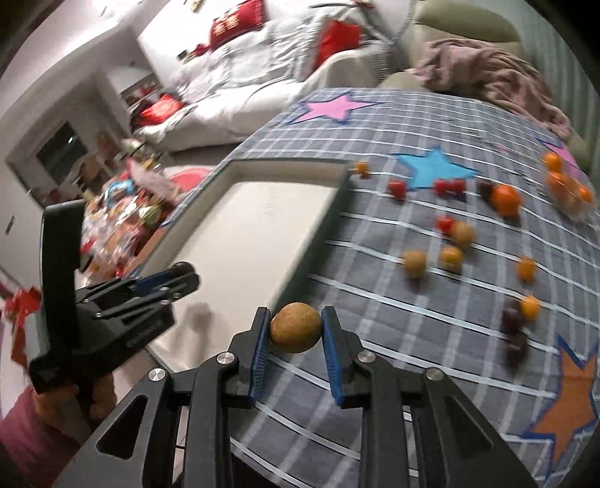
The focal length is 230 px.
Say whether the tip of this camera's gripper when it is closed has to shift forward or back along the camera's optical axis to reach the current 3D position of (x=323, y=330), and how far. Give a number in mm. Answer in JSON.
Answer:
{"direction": "back", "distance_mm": 19}

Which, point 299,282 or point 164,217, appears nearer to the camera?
point 299,282

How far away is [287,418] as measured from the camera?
0.149 meters

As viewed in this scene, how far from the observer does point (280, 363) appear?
0.588ft

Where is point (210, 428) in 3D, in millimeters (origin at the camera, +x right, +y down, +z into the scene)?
(-22, 44, 45)

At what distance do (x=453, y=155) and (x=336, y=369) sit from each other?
1.135 feet

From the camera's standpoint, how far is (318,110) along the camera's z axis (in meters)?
0.465

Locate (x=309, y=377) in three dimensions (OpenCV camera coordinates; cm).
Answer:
(1.2, 9.6, 16.6)

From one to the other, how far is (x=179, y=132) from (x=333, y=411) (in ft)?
7.237

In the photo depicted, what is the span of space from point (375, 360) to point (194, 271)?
0.193 m

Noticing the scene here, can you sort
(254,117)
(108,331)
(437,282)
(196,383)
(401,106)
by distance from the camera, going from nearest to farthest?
(196,383)
(108,331)
(437,282)
(401,106)
(254,117)

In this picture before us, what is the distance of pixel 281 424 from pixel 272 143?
0.443 m

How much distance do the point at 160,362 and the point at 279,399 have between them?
12.1cm

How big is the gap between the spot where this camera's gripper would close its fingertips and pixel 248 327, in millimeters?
92

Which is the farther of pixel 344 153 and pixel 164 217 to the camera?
pixel 164 217

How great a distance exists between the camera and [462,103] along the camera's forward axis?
0.346 metres

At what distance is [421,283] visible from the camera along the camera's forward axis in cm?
18.1

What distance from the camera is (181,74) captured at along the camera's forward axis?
1.798 m

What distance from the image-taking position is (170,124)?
168.4 cm

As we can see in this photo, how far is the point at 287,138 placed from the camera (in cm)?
40.9

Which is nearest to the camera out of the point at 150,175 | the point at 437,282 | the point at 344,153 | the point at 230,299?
the point at 437,282

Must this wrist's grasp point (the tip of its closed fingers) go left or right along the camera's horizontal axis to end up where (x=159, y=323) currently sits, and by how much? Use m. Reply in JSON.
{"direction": "left", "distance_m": 0.090}

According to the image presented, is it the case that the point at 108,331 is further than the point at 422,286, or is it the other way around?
the point at 422,286

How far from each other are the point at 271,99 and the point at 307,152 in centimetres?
96.3

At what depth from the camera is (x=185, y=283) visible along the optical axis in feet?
0.641

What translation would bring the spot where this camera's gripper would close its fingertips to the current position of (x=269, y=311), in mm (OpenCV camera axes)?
(-14, -9, -15)

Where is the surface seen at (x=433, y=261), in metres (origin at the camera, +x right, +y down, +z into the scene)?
(0.130, 0.004, 0.189)
